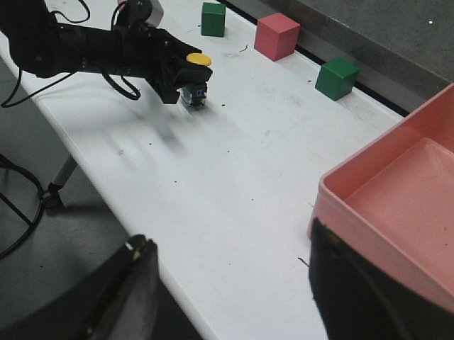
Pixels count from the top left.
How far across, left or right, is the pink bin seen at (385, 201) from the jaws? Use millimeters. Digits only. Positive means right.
+214

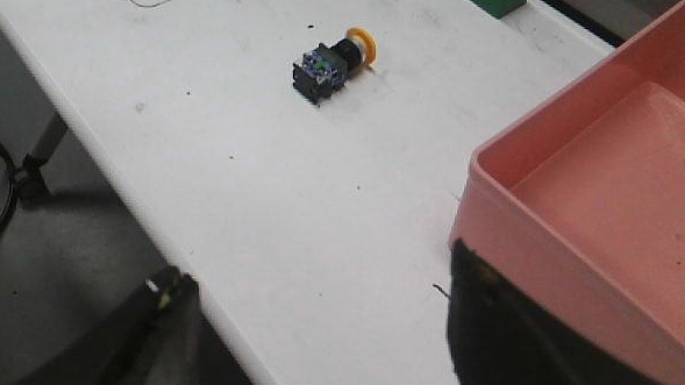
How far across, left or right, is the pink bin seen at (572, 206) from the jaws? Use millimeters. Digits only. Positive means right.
+206

